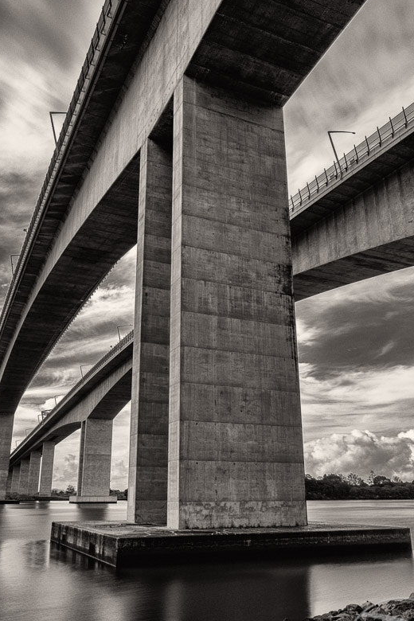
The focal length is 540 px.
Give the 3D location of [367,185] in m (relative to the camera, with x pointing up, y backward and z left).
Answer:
(6.33, -27.44, -8.10)

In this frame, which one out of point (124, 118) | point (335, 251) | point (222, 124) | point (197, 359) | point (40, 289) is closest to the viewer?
point (197, 359)

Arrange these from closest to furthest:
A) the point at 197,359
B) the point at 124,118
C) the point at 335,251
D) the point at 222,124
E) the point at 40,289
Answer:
the point at 197,359, the point at 222,124, the point at 124,118, the point at 335,251, the point at 40,289

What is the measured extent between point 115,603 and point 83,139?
23.1 metres

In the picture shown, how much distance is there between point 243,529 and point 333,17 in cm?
1408

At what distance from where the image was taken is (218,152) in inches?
644

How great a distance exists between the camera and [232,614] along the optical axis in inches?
267

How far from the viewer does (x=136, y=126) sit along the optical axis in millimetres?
21116

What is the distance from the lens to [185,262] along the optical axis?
582 inches

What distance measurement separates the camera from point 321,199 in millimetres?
28672

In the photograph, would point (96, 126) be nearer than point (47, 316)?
Yes

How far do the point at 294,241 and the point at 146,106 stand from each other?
15094 mm

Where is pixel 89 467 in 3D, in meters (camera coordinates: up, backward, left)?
(-20.46, -69.97, 15.28)

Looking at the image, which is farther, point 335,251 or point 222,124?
point 335,251

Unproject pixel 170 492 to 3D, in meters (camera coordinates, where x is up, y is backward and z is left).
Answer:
(-4.64, -13.73, 0.93)

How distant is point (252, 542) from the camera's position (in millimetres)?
12362

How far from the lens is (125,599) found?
7.88m

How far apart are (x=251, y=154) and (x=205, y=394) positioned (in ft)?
25.6

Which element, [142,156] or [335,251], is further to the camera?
[335,251]

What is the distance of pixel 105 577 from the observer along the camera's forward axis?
1004 centimetres

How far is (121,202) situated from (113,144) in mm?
2537

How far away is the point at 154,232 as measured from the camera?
61.0 ft

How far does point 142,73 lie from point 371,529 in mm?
17887
